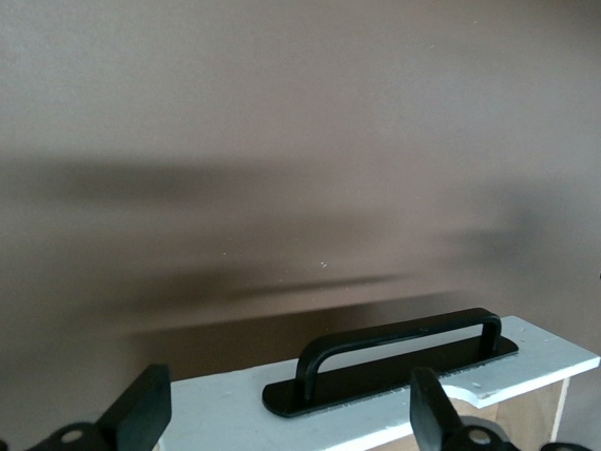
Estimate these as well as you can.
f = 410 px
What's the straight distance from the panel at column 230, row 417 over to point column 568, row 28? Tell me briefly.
Somewhere around 55.6 centimeters.
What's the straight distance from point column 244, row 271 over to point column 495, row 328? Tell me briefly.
Somewhere around 21.0 centimeters.
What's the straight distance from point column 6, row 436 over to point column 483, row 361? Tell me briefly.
Somewhere around 35.6 centimeters.
